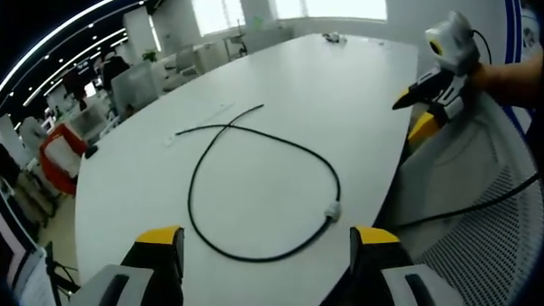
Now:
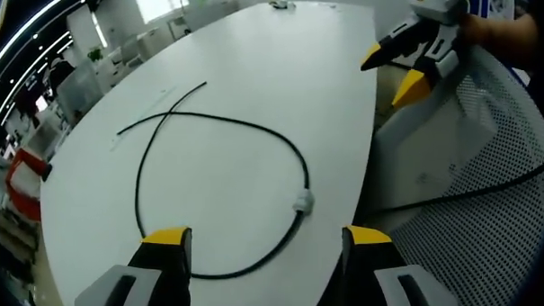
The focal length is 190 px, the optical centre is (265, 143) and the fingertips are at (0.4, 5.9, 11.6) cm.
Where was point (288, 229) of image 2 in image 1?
[317, 229]
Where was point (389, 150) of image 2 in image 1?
[414, 175]
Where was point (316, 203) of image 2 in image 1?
[344, 213]
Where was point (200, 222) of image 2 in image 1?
[244, 217]
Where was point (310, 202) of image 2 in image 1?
[339, 212]
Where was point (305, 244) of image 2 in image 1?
[328, 243]
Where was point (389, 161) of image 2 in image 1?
[413, 184]
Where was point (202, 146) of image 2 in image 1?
[256, 157]
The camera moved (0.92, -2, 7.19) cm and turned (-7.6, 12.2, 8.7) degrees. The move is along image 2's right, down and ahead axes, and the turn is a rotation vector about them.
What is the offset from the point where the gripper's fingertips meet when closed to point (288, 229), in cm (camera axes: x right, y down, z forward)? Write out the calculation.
Match in image 1: (317, 229)
Lens distortion: too large to triangulate
Estimated depth ≈ 22.7 cm
Right of the camera ≈ 2.9 cm
Down from the camera ≈ 11.1 cm
Offset = (right, down, depth) − fingertips = (2.9, 11.1, 22.7) − (0.4, 5.9, 11.6) = (2.5, 5.2, 11.1) cm
Would closing now pinch that exact spot? no
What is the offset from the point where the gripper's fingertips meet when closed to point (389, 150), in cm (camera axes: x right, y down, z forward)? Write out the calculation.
Match in image 1: (414, 175)
Lens distortion: too large to triangulate
Estimated depth ≈ 24.4 cm
Right of the camera ≈ 18.8 cm
Down from the camera ≈ 1.2 cm
Offset = (right, down, depth) − fingertips = (18.8, 1.2, 24.4) − (0.4, 5.9, 11.6) = (18.4, -4.7, 12.8) cm
Would closing now pinch that exact spot? no
